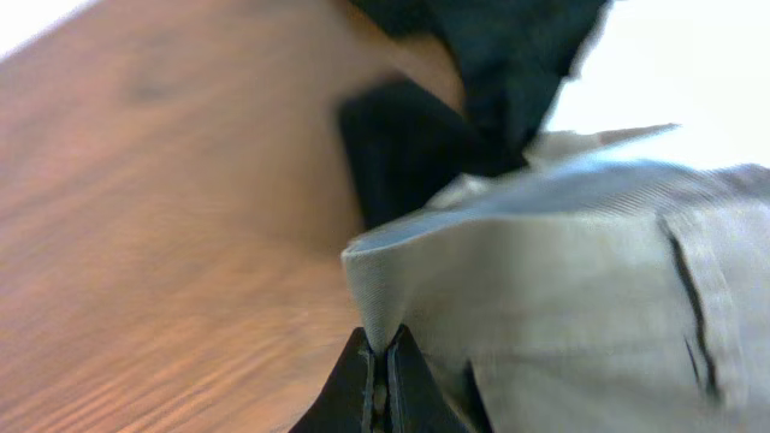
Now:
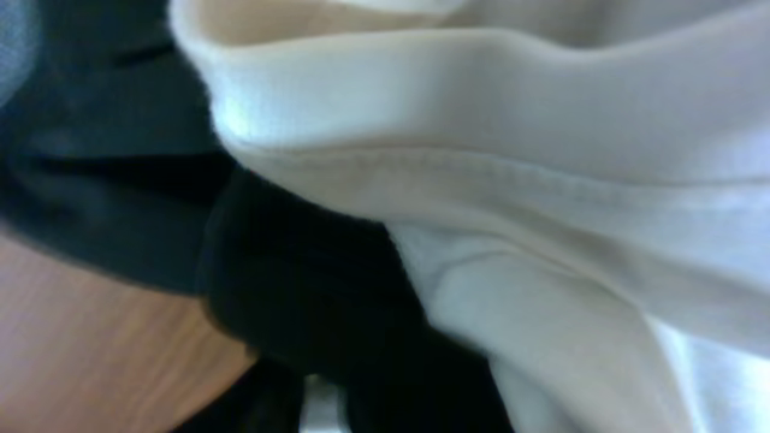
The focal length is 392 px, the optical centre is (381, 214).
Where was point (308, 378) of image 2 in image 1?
moved
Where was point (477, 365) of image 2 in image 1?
on the gripper
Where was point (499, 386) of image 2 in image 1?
on the gripper
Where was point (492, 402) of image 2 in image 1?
on the gripper
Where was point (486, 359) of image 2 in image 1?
on the gripper
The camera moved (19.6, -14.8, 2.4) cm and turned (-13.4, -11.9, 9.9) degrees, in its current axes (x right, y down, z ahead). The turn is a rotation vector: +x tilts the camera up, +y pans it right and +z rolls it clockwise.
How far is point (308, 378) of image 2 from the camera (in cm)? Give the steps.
In image 1: it moved, so can't triangulate
Estimated depth ≈ 7.9 cm
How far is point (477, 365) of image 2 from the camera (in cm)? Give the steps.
In image 1: it moves with the camera, so can't triangulate
Estimated depth ≈ 8.0 cm
